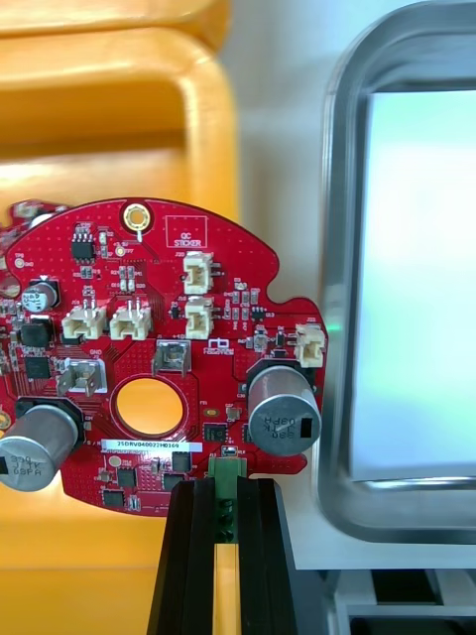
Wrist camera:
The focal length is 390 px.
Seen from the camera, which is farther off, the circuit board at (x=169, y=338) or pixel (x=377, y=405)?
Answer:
Pixel (x=377, y=405)
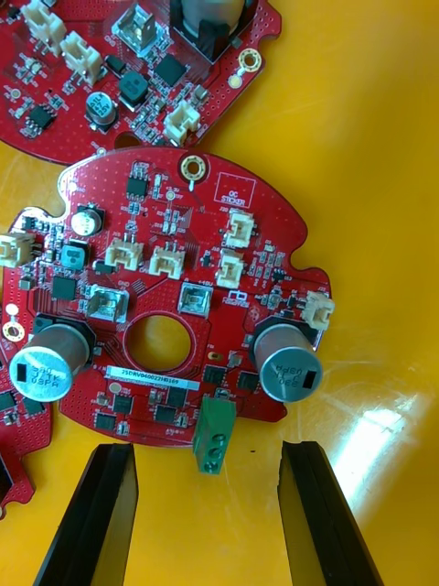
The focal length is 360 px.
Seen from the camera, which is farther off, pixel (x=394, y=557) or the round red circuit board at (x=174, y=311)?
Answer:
Pixel (x=394, y=557)
